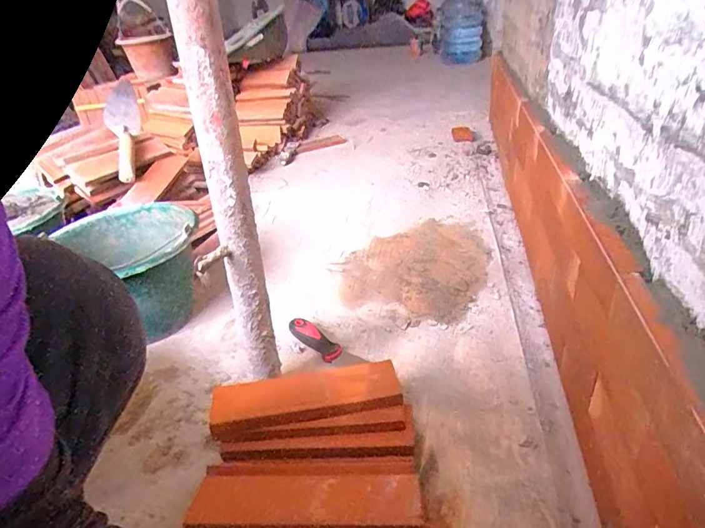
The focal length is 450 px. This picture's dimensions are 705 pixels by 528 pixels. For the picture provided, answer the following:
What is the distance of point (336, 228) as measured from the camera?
3.779ft

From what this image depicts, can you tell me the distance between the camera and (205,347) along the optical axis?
0.779m

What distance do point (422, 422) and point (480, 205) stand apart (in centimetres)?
68.1

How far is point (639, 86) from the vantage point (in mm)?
467

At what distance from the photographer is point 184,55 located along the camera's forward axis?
412 mm

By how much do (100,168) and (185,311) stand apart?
1.731 feet

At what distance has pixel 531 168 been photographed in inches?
36.79

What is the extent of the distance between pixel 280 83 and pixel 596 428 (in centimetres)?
165.4

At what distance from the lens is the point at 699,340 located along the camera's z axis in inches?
13.53

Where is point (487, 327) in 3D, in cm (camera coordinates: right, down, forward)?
(21.8, 10.3, 73.5)

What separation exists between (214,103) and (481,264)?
630 millimetres

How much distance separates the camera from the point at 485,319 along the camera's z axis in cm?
75.2

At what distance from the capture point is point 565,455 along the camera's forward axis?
534 mm

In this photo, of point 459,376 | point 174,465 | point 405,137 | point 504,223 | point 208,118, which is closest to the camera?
point 208,118

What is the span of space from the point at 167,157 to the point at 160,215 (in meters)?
0.350

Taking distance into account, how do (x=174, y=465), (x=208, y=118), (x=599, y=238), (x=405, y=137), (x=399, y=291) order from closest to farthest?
1. (x=208, y=118)
2. (x=599, y=238)
3. (x=174, y=465)
4. (x=399, y=291)
5. (x=405, y=137)

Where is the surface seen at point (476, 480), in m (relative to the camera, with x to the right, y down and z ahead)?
(0.142, 0.248, 0.520)

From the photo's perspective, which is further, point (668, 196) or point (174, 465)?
point (174, 465)

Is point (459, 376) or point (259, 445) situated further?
point (459, 376)

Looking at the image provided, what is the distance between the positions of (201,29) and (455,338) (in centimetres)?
55.5

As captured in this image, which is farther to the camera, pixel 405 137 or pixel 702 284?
pixel 405 137

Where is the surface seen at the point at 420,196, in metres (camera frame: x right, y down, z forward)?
(0.187, -0.183, 1.238)

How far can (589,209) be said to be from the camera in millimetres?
564
